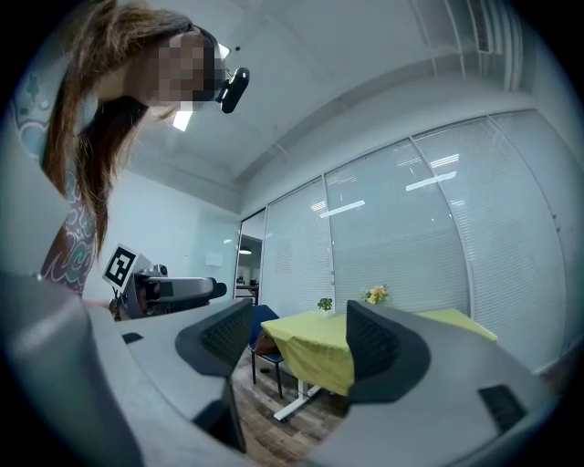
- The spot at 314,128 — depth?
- 207 cm or so.
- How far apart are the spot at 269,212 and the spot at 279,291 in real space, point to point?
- It's about 124 cm.
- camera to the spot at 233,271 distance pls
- Roughly 247 cm.
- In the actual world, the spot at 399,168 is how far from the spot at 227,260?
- Looks like 290 cm.
